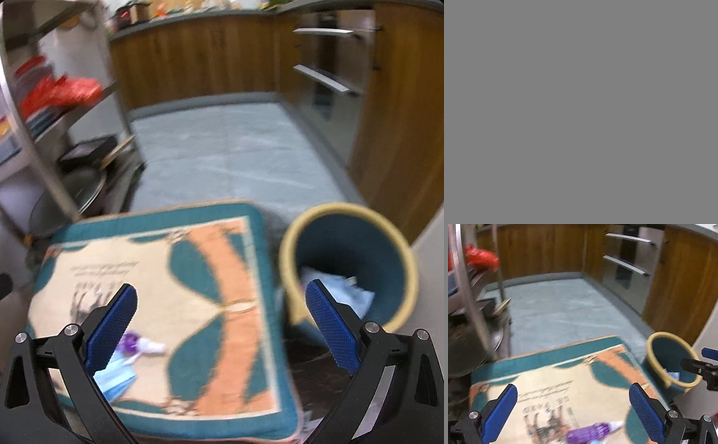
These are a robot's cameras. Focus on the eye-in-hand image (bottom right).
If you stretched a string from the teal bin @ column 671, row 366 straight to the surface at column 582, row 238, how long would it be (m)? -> 1.54
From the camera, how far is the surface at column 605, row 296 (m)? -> 1.29
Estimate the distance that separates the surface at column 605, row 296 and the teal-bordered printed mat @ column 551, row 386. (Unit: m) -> 1.12
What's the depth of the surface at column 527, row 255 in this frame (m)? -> 1.26
